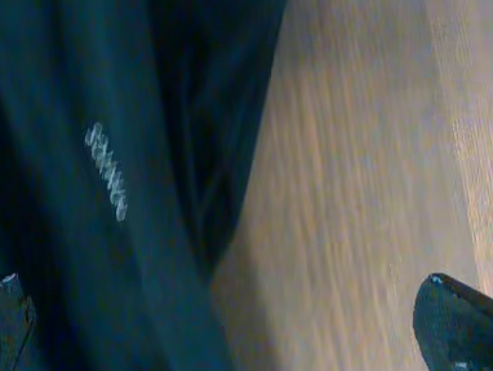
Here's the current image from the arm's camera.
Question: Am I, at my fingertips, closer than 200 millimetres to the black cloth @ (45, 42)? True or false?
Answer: True.

